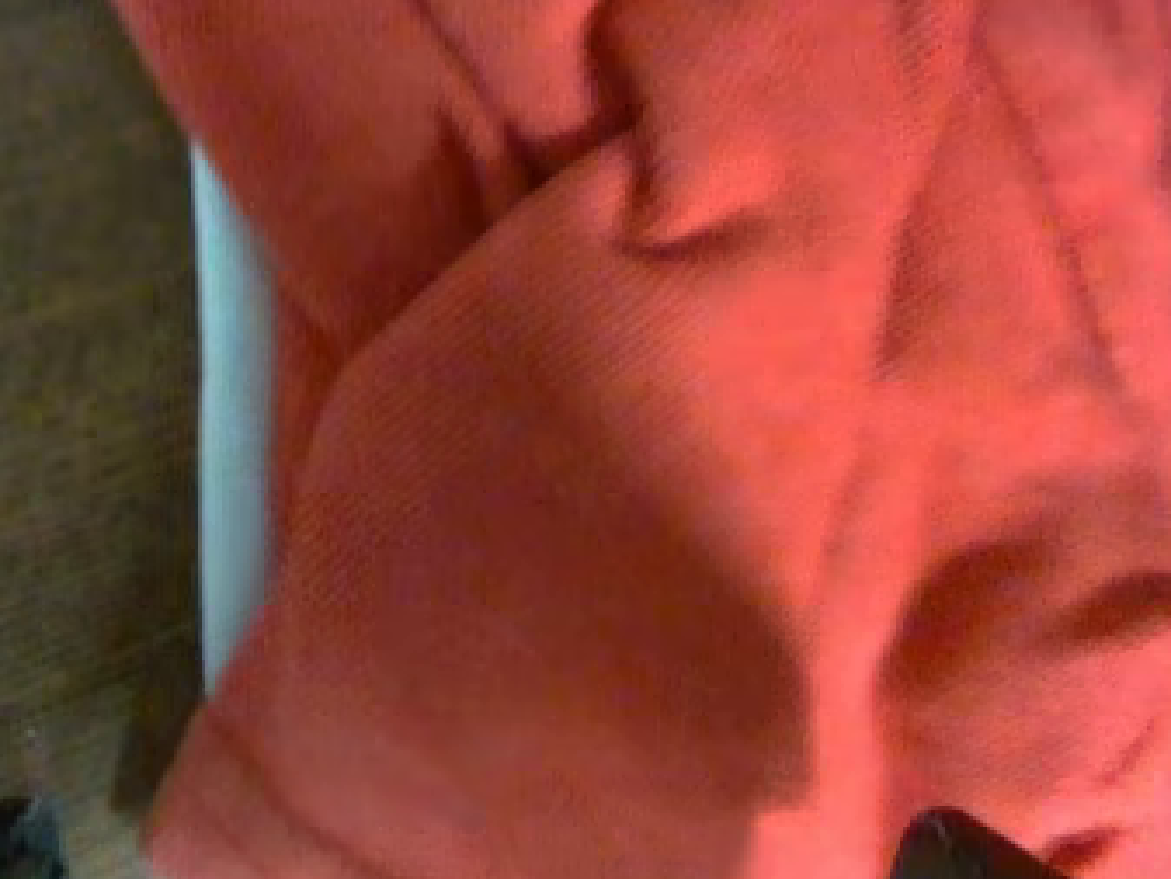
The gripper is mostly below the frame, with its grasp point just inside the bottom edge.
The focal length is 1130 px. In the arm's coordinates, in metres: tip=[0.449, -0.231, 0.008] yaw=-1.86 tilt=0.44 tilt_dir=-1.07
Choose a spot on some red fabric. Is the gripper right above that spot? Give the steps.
Red fabric: pixel (807, 522)
Spot straight below the gripper: (474, 861)
Offset right in the image ≈ 0.032 m
Offset up in the image ≈ 0.027 m
Image right, in the arm's axes = (cos(yaw), sin(yaw)) = (cos(-1.86), sin(-1.86)) = (-0.285, -0.958)
Image up, in the arm's axes = (-sin(yaw), cos(yaw)) = (0.958, -0.285)
Move = offset right × image right + offset up × image up = 0.032 × (-0.285, -0.958) + 0.027 × (0.958, -0.285) = (0.017, -0.038) m
New position = tip + move = (0.449, -0.231) + (0.017, -0.038) = (0.466, -0.269) m
Distance to move = √(0.017² + (-0.038)²) = 0.042 m
Lined up (within 0.02 m)? 0.042 ≥ 0.02, so no
